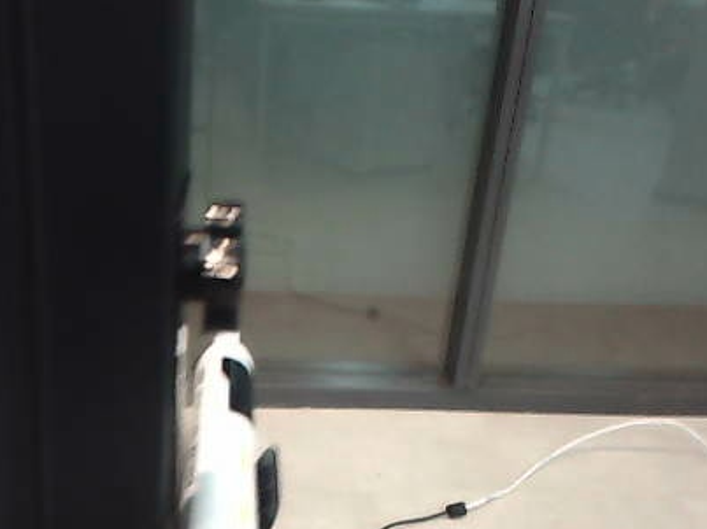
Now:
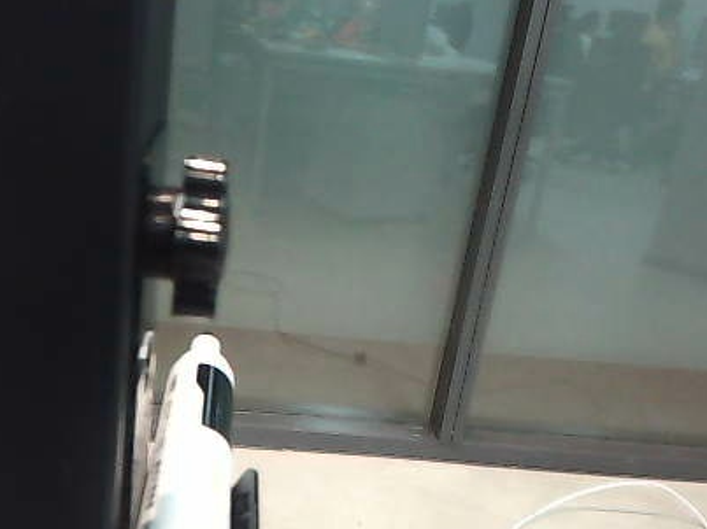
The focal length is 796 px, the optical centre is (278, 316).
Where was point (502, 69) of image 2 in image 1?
[502, 10]
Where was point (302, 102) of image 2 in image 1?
[301, 55]
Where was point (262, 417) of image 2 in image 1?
[281, 377]
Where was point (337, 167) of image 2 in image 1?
[340, 120]
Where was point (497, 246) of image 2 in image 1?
[504, 191]
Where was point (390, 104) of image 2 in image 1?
[390, 52]
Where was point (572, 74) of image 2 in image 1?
[575, 11]
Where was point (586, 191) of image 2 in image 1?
[593, 131]
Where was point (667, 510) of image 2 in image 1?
[681, 445]
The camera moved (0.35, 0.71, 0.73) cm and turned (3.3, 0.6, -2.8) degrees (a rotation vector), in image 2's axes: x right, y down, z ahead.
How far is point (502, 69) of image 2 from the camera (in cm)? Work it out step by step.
Same point in image 1: (502, 10)
Lens distortion: small
Without the rotation = (502, 10) rotated by (-3.3, -0.6, 2.8) degrees = (502, 73)
Parallax in y = 73 − 69 = 4 px, too small to triangulate
Depth ≈ 149.4 cm
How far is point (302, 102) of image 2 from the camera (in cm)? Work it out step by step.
Same point in image 1: (301, 55)
Lens distortion: small
Without the rotation = (301, 55) rotated by (-3.3, -0.6, 2.8) degrees = (304, 106)
Parallax in y = 106 − 102 = 4 px, too small to triangulate
Depth ≈ 149.9 cm
